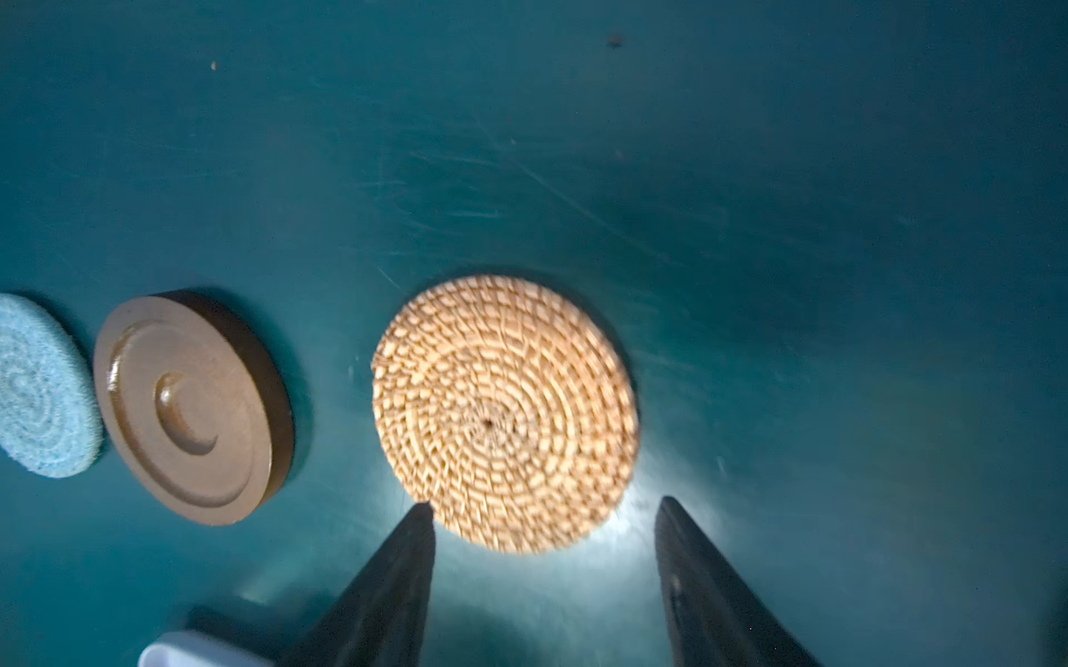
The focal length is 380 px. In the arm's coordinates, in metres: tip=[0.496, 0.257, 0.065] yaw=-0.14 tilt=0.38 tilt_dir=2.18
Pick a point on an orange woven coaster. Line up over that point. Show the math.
Orange woven coaster: at (502, 413)
Going straight down, the gripper lands at: (565, 427)
Offset right in the picture ≈ -0.024 m
Offset up in the picture ≈ 0.002 m
Picture right, in the arm's axes = (cos(yaw), sin(yaw)) = (cos(-0.14), sin(-0.14)) = (0.990, -0.140)
Picture up, in the arm's axes = (-sin(yaw), cos(yaw)) = (0.140, 0.990)
Move = offset right × picture right + offset up × picture up = -0.024 × (0.990, -0.140) + 0.002 × (0.140, 0.990) = (-0.023, 0.005) m
New position = tip + move = (0.496, 0.257) + (-0.023, 0.005) = (0.473, 0.262) m
Distance to move = √((-0.023)² + 0.005²) = 0.024 m
Lined up to begin with (within 0.02 m)? 0.024 ≥ 0.02, so no
